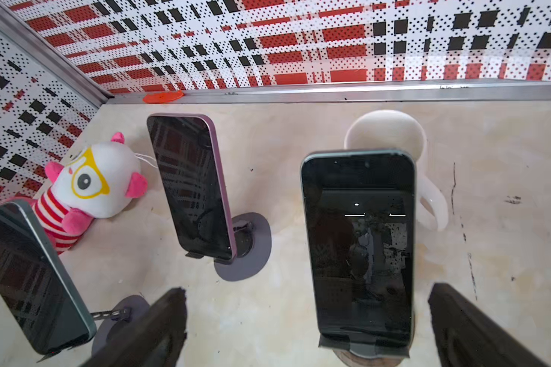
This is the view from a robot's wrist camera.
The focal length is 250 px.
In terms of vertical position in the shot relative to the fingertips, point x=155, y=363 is further down.
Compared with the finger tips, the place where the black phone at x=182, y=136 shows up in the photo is higher.
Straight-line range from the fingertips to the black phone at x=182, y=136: 19 centimeters.
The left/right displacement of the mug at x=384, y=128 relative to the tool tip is 9 centimeters to the right.
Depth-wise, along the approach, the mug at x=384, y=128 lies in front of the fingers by 21 centimeters.
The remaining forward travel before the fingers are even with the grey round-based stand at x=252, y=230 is 21 centimeters.
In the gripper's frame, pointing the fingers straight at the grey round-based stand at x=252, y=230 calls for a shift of 7 centimeters to the left and 14 centimeters down.
